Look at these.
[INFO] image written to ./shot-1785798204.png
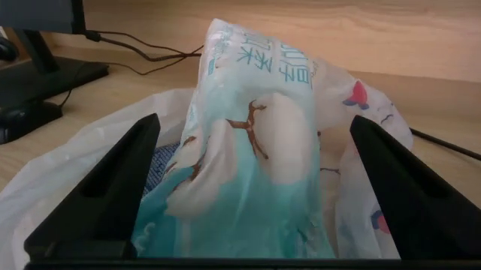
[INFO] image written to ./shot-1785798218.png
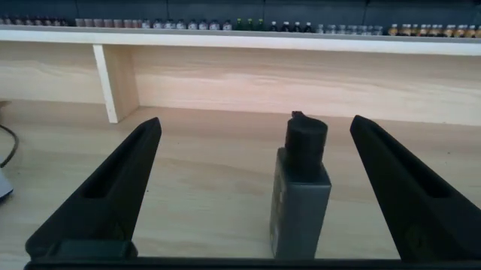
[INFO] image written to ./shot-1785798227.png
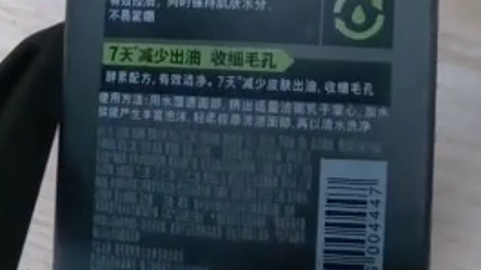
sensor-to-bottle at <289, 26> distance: 3.7in
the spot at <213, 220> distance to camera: 3.8in
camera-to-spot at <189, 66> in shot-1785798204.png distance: 20.0in
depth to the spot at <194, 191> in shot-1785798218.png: 14.3in
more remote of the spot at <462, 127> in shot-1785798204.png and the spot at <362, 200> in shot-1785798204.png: The spot at <462, 127> in shot-1785798204.png
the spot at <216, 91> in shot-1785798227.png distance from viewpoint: 3.8in
